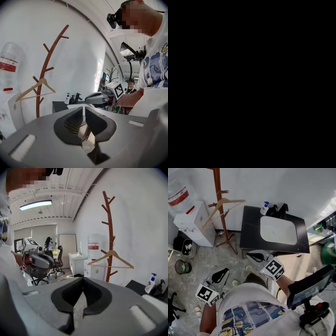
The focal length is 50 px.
From the camera, how far is the rack seen at (110, 233)? Report lengths in millimeters. A rough figure will do. Answer in a sentence. Answer: The camera's distance to the rack seen at (110, 233) comes out to 389 millimeters.
Is point (107, 265) further away from the camera than point (98, 228)? Answer: nope
Please determine whether point (100, 214) is closer to the camera than point (84, 255). Answer: yep
